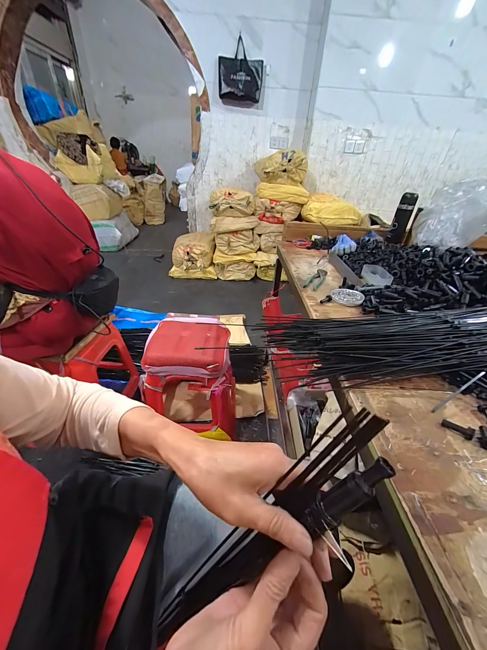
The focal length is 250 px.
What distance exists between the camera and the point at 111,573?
0.293m

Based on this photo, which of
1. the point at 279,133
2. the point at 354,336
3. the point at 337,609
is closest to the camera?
the point at 354,336

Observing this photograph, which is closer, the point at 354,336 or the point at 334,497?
the point at 334,497

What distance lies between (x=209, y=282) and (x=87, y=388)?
2.075 m

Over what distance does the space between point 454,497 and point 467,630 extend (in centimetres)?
12.0

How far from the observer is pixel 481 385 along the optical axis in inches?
17.25

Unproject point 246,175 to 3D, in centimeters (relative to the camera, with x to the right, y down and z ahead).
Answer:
(2.5, -132.9, 225.0)

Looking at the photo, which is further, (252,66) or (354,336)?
(252,66)

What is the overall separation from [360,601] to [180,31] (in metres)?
3.194

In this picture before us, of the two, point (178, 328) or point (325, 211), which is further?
point (325, 211)

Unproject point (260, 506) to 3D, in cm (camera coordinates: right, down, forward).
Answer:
(1.4, 14.5, 20.2)

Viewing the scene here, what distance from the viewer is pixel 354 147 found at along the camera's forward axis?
2093mm

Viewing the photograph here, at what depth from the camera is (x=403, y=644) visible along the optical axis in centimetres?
65.6

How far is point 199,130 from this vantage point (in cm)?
220.6

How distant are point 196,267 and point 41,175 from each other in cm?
154.3

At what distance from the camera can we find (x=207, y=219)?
2505 mm

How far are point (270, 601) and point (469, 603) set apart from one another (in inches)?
7.88

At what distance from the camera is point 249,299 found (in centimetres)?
215.5

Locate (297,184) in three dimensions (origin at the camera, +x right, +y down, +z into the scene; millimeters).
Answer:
(436, -1135, 2040)

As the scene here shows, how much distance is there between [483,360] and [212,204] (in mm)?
2069

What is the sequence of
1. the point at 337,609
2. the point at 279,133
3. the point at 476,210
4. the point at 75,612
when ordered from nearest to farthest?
the point at 75,612
the point at 337,609
the point at 476,210
the point at 279,133

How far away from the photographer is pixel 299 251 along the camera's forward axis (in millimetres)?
1043

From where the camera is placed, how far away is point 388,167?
215.0 centimetres
